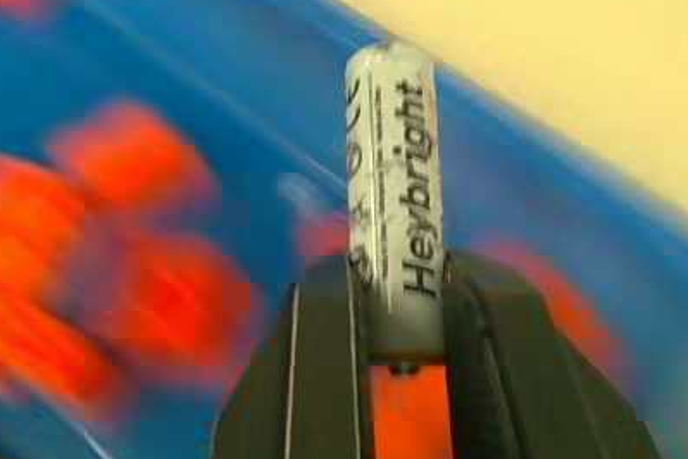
> What's the as-the-crow-flies distance from the orange block at pixel (x=135, y=163) to the battery at pixel (x=395, y=192)?
0.117 m
> I'd like to know the width of the battery at pixel (x=395, y=192).
0.013 m
